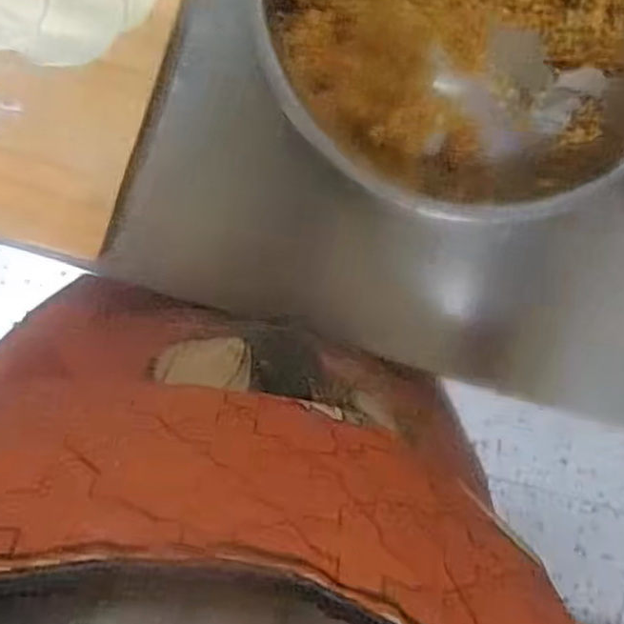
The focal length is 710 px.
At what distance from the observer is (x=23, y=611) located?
0.603 feet

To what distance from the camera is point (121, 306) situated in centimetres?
51.4

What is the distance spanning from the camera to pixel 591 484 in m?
1.451

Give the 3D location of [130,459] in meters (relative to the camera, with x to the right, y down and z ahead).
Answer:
(-0.054, 0.042, 0.228)

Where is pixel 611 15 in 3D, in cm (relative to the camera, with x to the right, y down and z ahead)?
(21.0, -20.8, 46.3)

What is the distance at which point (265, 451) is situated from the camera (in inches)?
9.67

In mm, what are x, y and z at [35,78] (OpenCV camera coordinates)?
(-181, -156, 462)

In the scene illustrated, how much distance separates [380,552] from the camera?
21.6cm

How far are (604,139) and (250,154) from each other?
0.330m

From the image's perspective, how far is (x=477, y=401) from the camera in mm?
1457

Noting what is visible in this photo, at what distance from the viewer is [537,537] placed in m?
1.447

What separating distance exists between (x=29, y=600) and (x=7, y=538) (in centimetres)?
2.0

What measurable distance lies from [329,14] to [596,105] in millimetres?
180

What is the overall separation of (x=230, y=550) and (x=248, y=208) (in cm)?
50.5

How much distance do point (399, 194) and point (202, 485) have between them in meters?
0.273

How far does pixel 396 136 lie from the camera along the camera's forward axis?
1.520ft

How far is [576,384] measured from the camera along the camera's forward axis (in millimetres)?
1445
